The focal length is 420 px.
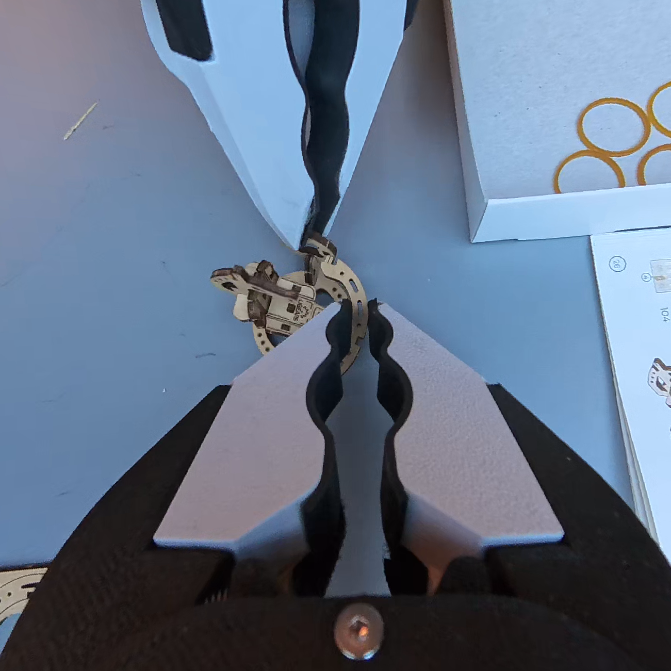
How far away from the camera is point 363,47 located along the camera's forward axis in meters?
0.11

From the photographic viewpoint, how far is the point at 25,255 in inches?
7.84

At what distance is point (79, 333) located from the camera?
0.615 ft

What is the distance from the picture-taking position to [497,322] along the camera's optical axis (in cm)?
16.0

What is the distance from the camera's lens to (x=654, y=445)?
5.37 inches

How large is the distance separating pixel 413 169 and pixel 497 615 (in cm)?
16.8

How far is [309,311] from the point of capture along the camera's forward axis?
0.15 metres

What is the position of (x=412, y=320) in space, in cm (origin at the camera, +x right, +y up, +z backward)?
(3.2, 0.6, -16.6)

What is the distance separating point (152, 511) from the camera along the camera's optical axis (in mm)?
71

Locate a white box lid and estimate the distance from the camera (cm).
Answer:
(648, 206), 13.9 cm

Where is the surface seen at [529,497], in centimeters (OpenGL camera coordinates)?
(3.3, -2.7, -6.7)

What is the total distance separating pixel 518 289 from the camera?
6.34 inches

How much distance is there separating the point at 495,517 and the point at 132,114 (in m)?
0.23

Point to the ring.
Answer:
[345, 275]

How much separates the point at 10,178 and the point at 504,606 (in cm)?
25.7

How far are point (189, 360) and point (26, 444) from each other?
75mm
